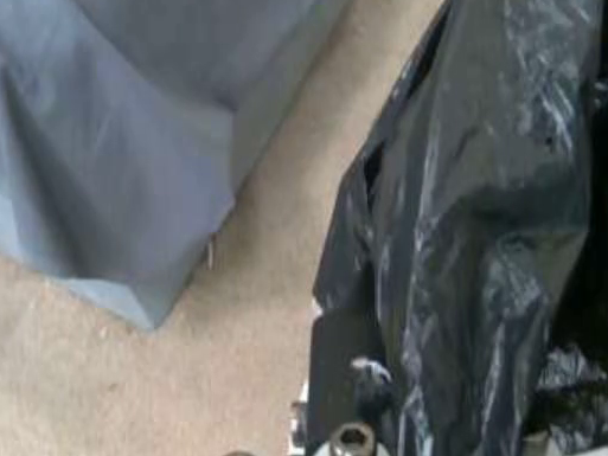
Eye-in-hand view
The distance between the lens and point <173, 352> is 22 inches.
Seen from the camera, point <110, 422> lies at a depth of 21 inches.
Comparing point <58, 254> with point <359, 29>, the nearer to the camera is point <58, 254>.
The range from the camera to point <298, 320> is 22 inches.
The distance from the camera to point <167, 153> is 16 inches.
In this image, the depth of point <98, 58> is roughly 14 inches.
